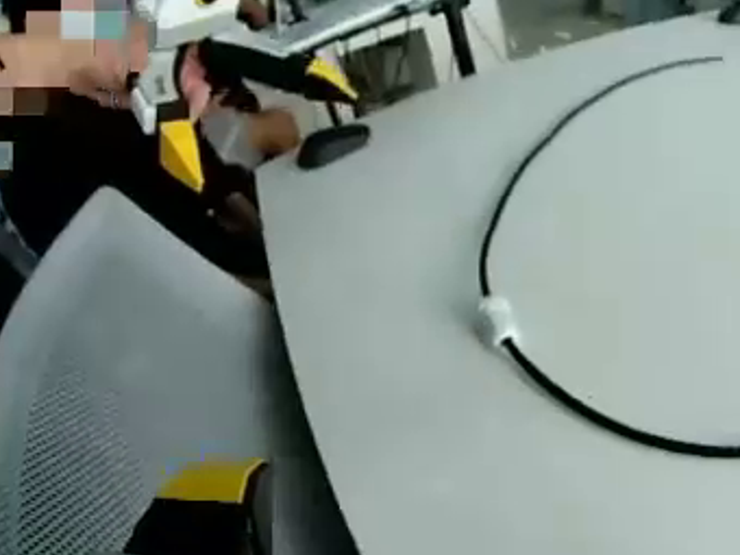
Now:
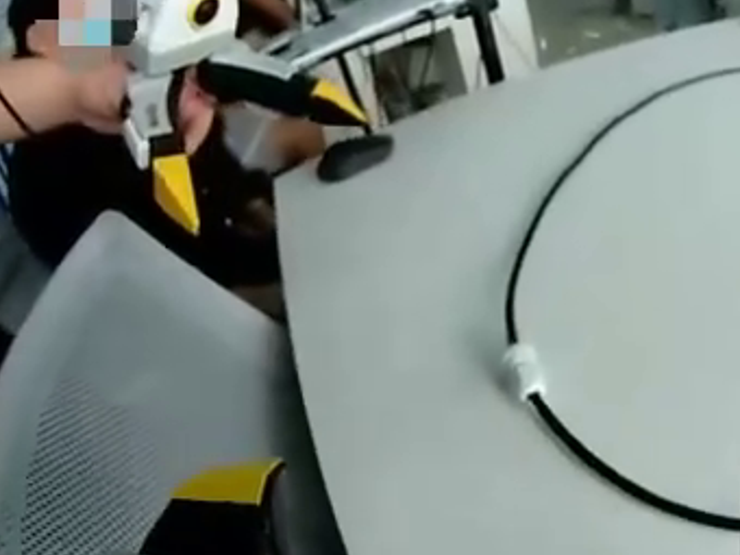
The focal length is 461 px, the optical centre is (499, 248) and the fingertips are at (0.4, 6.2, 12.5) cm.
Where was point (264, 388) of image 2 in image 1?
[256, 367]
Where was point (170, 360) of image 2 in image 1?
[164, 338]
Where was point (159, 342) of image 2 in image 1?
[153, 320]
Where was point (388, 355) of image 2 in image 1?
[372, 318]
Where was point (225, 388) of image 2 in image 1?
[217, 367]
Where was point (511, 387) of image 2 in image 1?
[486, 335]
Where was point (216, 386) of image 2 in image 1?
[208, 364]
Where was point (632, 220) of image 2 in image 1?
[597, 189]
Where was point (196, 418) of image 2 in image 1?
[192, 393]
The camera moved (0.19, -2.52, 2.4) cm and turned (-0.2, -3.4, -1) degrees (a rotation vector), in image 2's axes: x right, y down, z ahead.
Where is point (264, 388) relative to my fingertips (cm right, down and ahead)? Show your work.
Match in image 1: (256, 367)
Lens distortion: too large to triangulate
Depth by eye ≈ 30.3 cm
Right of the camera ≈ -17.7 cm
Down from the camera ≈ 10.5 cm
From the fingertips = (right, down, depth) - fingertips = (-17.7, 10.5, 30.3) - (0.4, 6.2, 12.5) = (-18.1, 4.3, 17.8) cm
Would closing now pinch that exact spot? no
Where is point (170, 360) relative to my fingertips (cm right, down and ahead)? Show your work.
Match in image 1: (164, 338)
Lens distortion: too large to triangulate
Depth by eye ≈ 25.1 cm
Right of the camera ≈ -22.6 cm
Down from the camera ≈ 7.7 cm
From the fingertips = (right, down, depth) - fingertips = (-22.6, 7.7, 25.1) - (0.4, 6.2, 12.5) = (-23.0, 1.5, 12.6) cm
Would closing now pinch that exact spot? no
